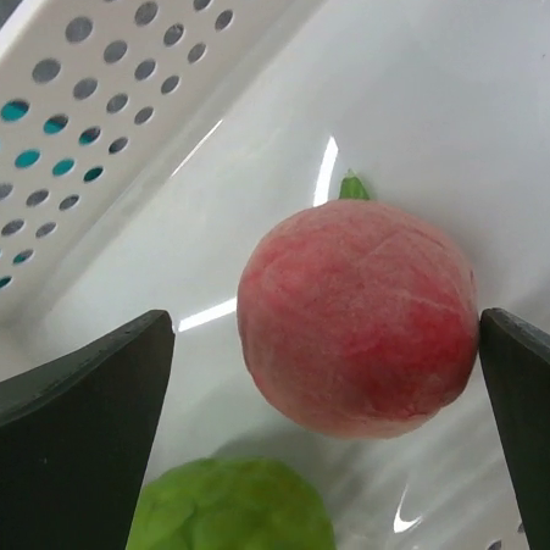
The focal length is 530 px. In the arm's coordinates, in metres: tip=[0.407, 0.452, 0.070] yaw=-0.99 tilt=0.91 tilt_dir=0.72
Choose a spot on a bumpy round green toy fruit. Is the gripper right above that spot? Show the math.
Bumpy round green toy fruit: at (240, 504)
Going straight down, the gripper lands at: (326, 319)
Offset right in the picture ≈ -0.030 m
Offset up in the picture ≈ -0.060 m
Picture right, in the arm's axes = (cos(yaw), sin(yaw)) = (cos(-0.99), sin(-0.99)) = (0.549, -0.836)
Picture up, in the arm's axes = (-sin(yaw), cos(yaw)) = (0.836, 0.549)
Move = offset right × picture right + offset up × picture up = -0.030 × (0.549, -0.836) + (-0.060) × (0.836, 0.549) = (-0.067, -0.008) m
New position = tip + move = (0.407, 0.452) + (-0.067, -0.008) = (0.340, 0.444) m
Length of the move = √((-0.067)² + (-0.008)²) = 0.067 m
Lined up (within 0.02 m)? 0.067 ≥ 0.02, so no
